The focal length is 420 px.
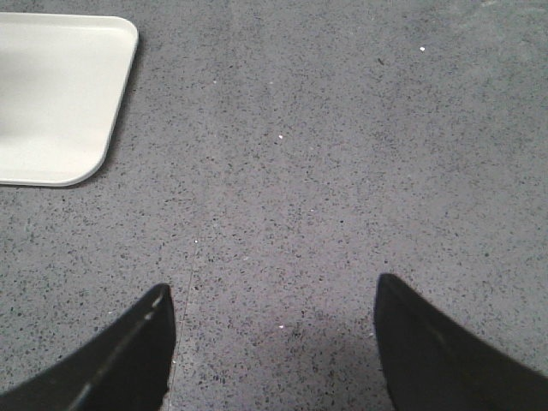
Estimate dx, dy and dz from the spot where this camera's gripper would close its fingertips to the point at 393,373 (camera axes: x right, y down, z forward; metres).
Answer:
(0.026, 0.011, -0.014)

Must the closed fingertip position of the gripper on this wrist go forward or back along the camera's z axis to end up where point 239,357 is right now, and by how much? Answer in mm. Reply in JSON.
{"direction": "forward", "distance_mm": 183}

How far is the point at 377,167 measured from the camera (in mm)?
387

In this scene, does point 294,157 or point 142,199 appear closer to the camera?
point 142,199

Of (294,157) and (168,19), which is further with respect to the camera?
(168,19)

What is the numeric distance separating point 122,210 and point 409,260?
24.1 centimetres

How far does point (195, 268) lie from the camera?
1.090 ft

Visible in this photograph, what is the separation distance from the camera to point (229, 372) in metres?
0.294

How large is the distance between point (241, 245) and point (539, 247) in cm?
24.4

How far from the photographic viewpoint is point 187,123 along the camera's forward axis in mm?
409

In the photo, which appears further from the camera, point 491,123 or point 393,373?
point 491,123

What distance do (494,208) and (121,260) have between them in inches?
12.41

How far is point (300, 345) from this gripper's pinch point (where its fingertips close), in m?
0.203

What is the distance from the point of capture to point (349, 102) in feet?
1.407

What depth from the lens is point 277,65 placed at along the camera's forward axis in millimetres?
454

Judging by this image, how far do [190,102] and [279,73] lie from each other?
0.100 m

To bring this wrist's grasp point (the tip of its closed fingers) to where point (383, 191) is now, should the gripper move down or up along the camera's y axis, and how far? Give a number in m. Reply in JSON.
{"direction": "up", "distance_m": 0.036}

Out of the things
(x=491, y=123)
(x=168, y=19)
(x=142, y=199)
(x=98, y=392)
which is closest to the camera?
(x=98, y=392)

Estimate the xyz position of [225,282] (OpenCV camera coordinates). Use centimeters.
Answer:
(-3.5, 6.8, 32.7)

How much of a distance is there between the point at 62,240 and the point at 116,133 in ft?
0.372

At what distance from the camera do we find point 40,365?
0.293 meters

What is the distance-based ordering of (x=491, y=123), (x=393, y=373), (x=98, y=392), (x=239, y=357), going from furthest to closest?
(x=491, y=123) → (x=239, y=357) → (x=393, y=373) → (x=98, y=392)

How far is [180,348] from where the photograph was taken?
301mm

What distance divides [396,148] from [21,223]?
33.3 centimetres

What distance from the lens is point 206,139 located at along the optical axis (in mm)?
399

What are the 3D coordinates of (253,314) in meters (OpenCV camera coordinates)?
(-0.013, 0.089, 0.315)

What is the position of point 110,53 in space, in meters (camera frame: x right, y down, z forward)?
(-0.172, -0.152, 0.455)
